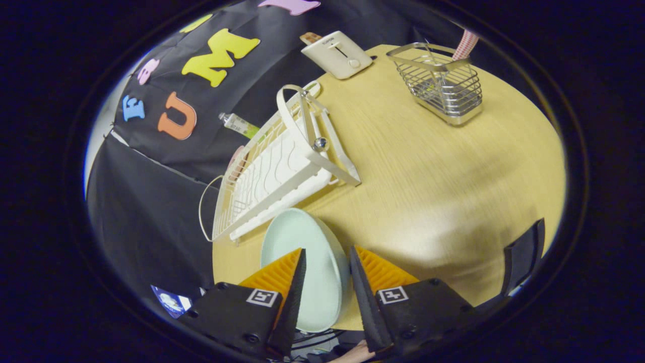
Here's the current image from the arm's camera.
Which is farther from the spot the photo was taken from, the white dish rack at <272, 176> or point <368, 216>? white dish rack at <272, 176>
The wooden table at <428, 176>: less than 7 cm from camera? No
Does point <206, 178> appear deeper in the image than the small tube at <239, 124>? Yes
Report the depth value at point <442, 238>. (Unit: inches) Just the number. 4.6
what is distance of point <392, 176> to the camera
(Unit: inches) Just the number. 7.0
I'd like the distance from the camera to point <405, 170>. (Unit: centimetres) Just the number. 17.0
